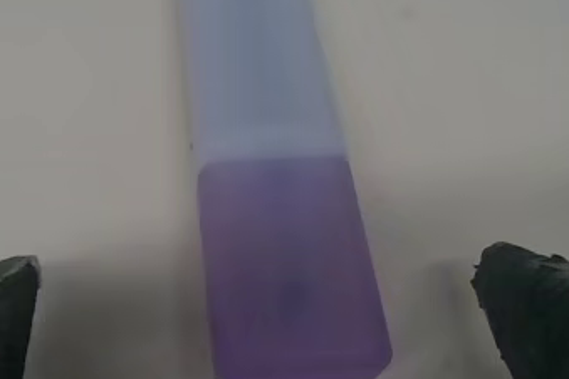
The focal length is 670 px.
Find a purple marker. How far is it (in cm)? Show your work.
Location: (277, 131)
Opposite edges: (192, 139), (339, 123)
Size in the image = √((339 − 192)² + (139 − 123)²) = 148 px
Physical size ≈ 2.7 cm
Distance from the camera = focal length × physical size ÷ size in the image = 670 × 2.7 ÷ 148 = 12.2 cm
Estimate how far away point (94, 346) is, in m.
0.11
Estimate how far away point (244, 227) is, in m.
0.11
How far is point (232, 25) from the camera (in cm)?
13.4
